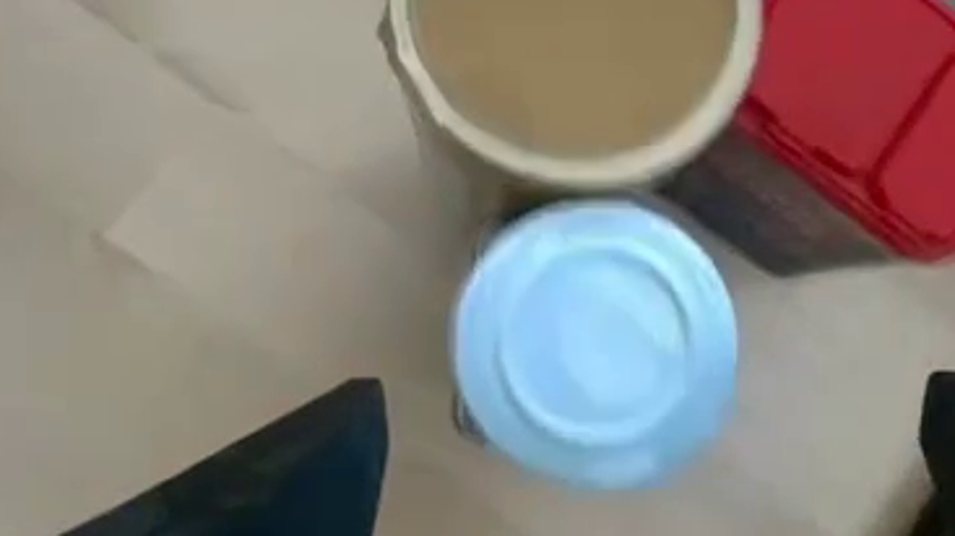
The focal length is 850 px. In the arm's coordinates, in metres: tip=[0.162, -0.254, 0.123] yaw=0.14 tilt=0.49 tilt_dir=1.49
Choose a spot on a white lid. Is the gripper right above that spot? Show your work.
White lid: at (594, 323)
Where the gripper would land: (623, 420)
Gap right in the picture ≈ -0.004 m
Gap up in the picture ≈ 0.015 m
Picture right, in the arm's axes = (cos(yaw), sin(yaw)) = (cos(0.14), sin(0.14)) = (0.990, 0.140)
Picture up, in the arm's axes = (-sin(yaw), cos(yaw)) = (-0.140, 0.990)
Move = gap right × picture right + gap up × picture up = -0.004 × (0.990, 0.140) + 0.015 × (-0.140, 0.990) = (-0.006, 0.014) m
New position = tip + move = (0.162, -0.254) + (-0.006, 0.014) = (0.156, -0.240) m
Length of the move = √((-0.006)² + 0.014²) = 0.015 m
Lined up (within 0.02 m)? 0.015 < 0.02, so yes
